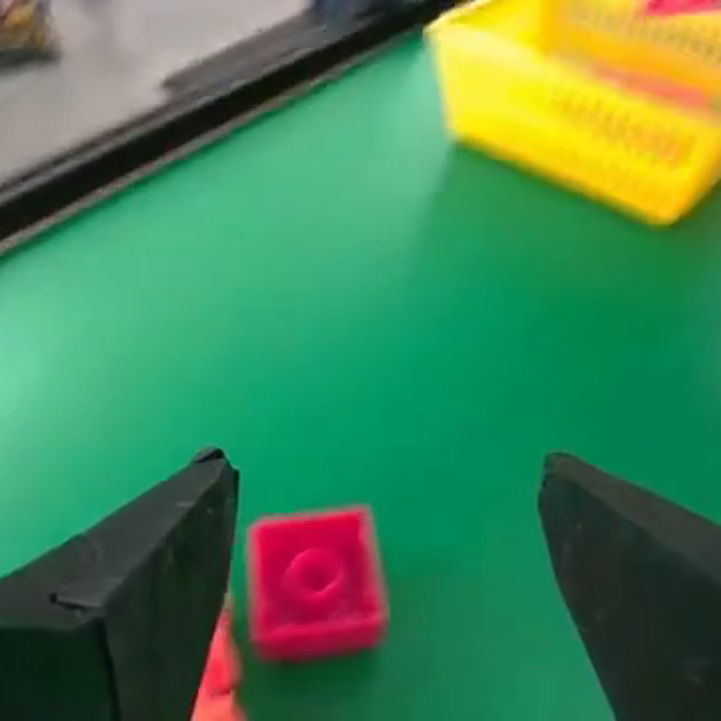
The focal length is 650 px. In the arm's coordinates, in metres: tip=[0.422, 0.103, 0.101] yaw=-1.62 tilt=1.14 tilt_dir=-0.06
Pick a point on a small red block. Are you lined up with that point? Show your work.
Small red block: pixel (315, 581)
Where the gripper would land if lowered straight down: (362, 687)
Error right in the image ~ -0.013 m
Error up in the image ~ 0.021 m
Image right, in the arm's axes = (cos(yaw), sin(yaw)) = (cos(-1.62), sin(-1.62)) = (-0.049, -0.999)
Image up, in the arm's axes = (-sin(yaw), cos(yaw)) = (0.999, -0.049)
Move = error right * image right + error up * image up = -0.013 * (-0.049, -0.999) + 0.021 * (0.999, -0.049) = (0.022, 0.012) m
Goal = tip + move = (0.422, 0.103) + (0.022, 0.012) = (0.444, 0.115) m
Distance to move = sqrt(0.022**2 + 0.012**2) = 0.025 m
Lined up (within 0.02 m)? 0.025 >= 0.02, so no
